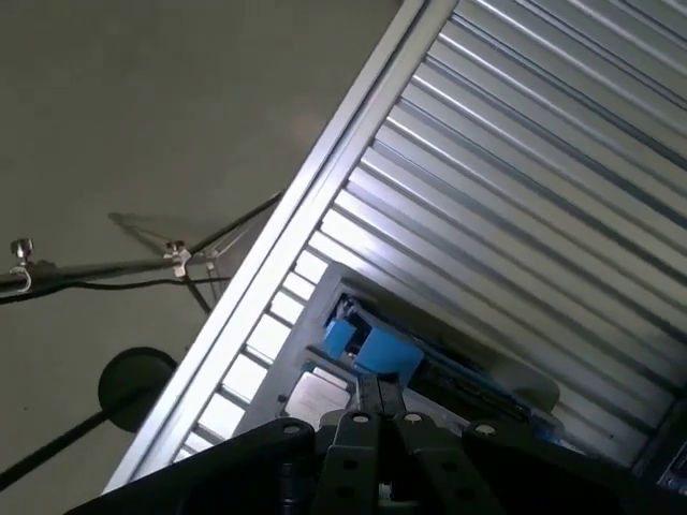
Q: Nearer to camera: the surface at x=99, y=395, or the surface at x=602, y=40? Answer in a sentence.
A: It's the surface at x=602, y=40.
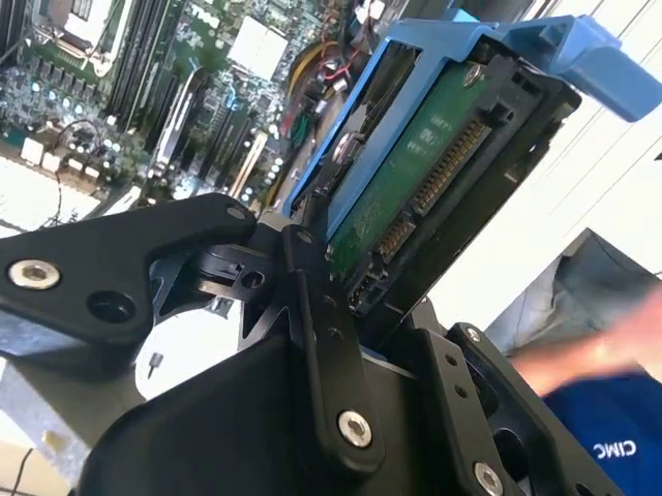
Q: Nearer to camera: the surface at x=568, y=134, or the surface at x=245, y=413? Answer in a sentence.
A: It's the surface at x=245, y=413.
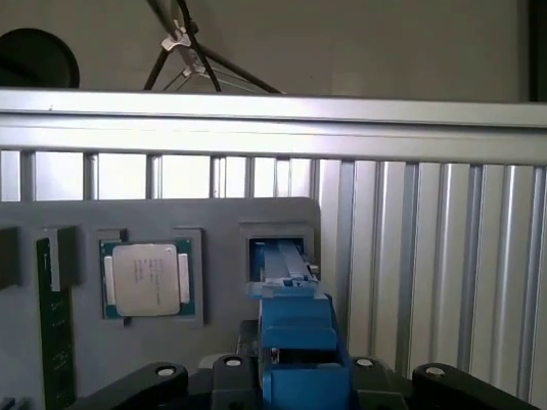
Q: Nearer to camera: the surface at x=405, y=164, or the surface at x=51, y=362? Answer in a sentence.
A: It's the surface at x=51, y=362.
